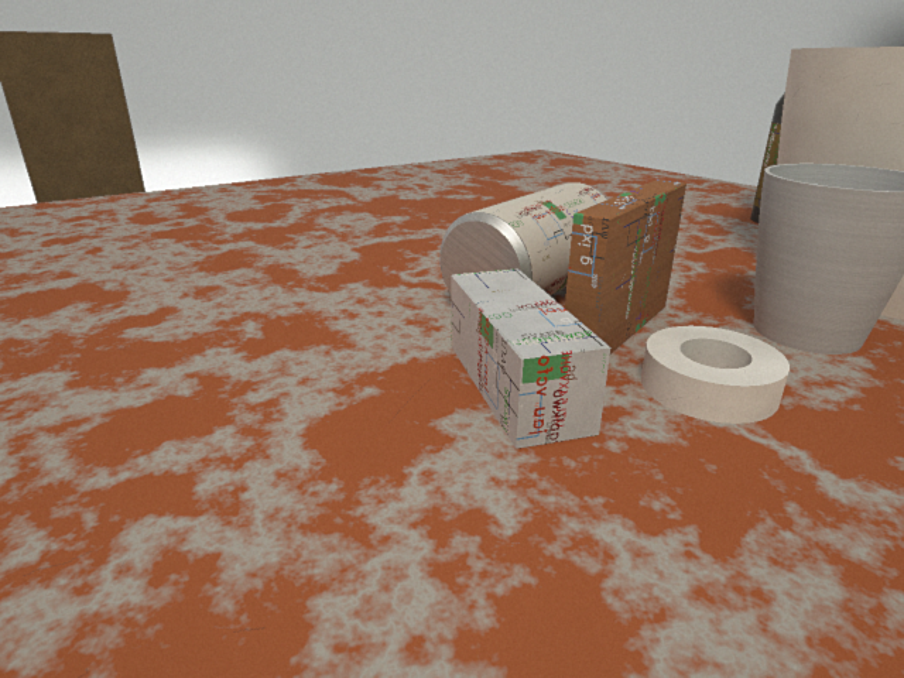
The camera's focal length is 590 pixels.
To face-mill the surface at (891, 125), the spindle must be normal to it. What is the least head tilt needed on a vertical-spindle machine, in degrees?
84
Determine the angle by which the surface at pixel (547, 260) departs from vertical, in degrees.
12
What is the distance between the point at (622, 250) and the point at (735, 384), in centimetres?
8.3
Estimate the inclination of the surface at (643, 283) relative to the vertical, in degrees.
0
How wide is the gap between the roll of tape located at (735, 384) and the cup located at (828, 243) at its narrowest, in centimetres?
4.2
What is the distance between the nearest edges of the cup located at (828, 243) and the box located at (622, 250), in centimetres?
4.0
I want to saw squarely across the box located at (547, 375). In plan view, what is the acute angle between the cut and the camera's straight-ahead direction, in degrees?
74
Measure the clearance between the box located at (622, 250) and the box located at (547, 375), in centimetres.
1.3
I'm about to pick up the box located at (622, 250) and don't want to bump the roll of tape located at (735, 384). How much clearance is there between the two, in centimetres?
2.1
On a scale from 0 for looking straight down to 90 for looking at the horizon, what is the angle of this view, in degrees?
65
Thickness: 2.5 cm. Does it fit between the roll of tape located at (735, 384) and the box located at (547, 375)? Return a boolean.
True
